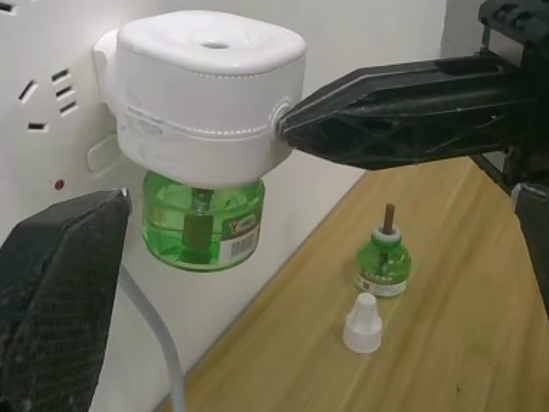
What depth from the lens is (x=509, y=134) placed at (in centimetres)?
16.4

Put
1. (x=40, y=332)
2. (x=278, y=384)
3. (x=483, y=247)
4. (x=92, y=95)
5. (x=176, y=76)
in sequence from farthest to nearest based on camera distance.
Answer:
(x=483, y=247)
(x=278, y=384)
(x=92, y=95)
(x=176, y=76)
(x=40, y=332)

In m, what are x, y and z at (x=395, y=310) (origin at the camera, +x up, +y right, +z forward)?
(-0.081, 0.094, 0.450)

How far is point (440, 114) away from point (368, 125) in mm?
21

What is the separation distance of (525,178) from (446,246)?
352 millimetres

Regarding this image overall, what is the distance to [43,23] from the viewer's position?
0.18 m

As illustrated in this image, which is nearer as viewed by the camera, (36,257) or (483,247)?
(36,257)

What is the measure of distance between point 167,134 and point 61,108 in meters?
0.05

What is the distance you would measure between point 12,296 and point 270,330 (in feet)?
1.23

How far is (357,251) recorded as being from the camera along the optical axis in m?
0.46

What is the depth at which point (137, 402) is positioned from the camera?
1.124 ft

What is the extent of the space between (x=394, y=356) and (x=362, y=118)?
0.989 feet

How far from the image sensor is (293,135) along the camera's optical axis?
153mm

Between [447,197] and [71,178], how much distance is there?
1.448 ft

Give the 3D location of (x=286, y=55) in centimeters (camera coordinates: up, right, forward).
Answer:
(4.3, 0.3, 15.9)

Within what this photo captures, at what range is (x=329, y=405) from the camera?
378 mm

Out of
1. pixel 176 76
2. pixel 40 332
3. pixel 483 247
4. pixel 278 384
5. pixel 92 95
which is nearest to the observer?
pixel 40 332

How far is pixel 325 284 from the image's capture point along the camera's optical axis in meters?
0.47

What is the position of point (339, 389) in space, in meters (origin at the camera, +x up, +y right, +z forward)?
(-0.121, 0.043, 0.389)

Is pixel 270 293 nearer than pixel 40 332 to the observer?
No

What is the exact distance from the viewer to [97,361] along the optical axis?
0.09 metres

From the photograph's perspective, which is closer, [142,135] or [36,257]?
[36,257]

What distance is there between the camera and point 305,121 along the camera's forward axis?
0.15 meters
